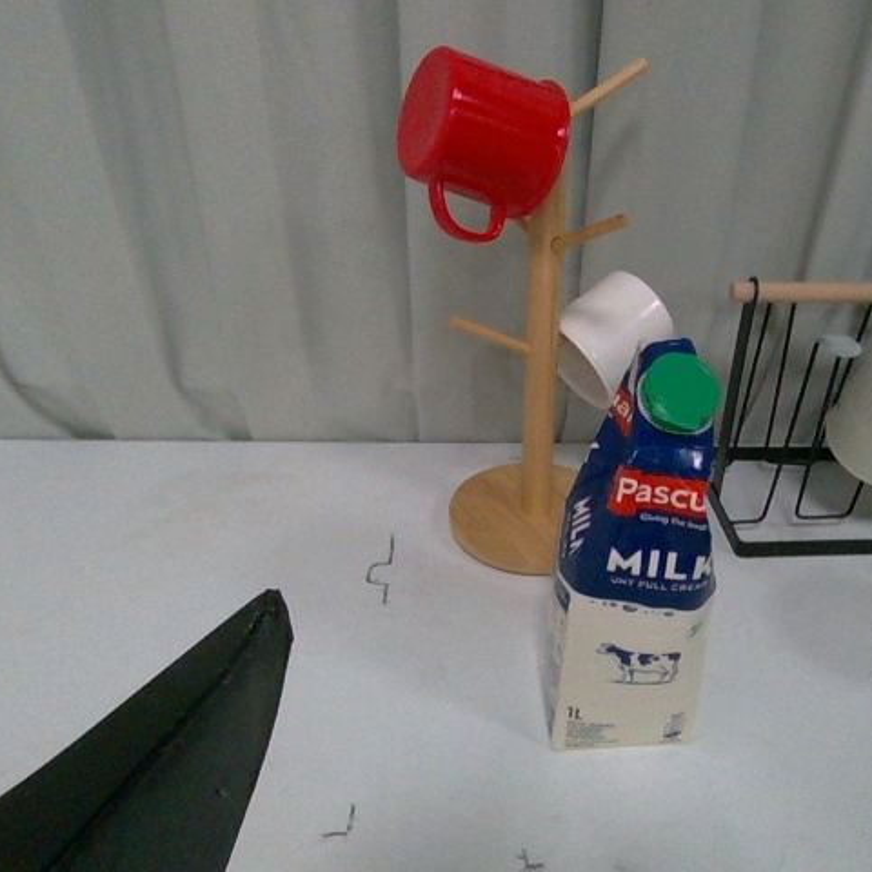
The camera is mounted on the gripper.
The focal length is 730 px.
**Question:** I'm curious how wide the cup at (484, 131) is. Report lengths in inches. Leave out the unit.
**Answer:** 3.4

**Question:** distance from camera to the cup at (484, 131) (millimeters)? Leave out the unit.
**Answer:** 355

